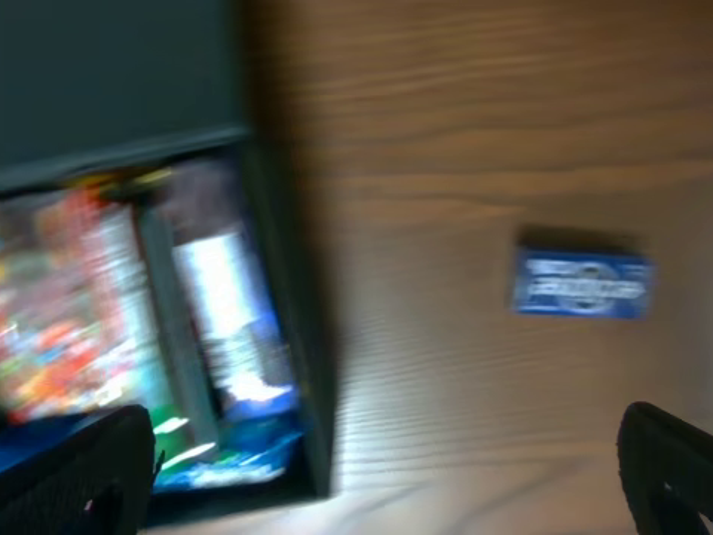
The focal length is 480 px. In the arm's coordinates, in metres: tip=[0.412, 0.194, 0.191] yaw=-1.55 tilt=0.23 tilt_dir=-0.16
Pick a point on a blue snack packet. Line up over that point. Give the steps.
Blue snack packet: at (571, 283)
Where the gripper would land: (367, 257)
Gap right in the image ≈ 0.118 m
Gap up in the image ≈ -0.011 m
Image right, in the arm's axes = (cos(yaw), sin(yaw)) = (cos(-1.55), sin(-1.55)) = (0.021, -1.000)
Image up, in the arm's axes = (-sin(yaw), cos(yaw)) = (1.000, 0.021)
Move = gap right × image right + gap up × image up = 0.118 × (0.021, -1.000) + (-0.011) × (1.000, 0.021) = (-0.009, -0.118) m
Goal = tip + move = (0.412, 0.194) + (-0.009, -0.118) = (0.403, 0.076) m
Length of the move = √((-0.009)² + (-0.118)²) = 0.118 m
Lined up already (within 0.02 m)? 0.118 ≥ 0.02, so no
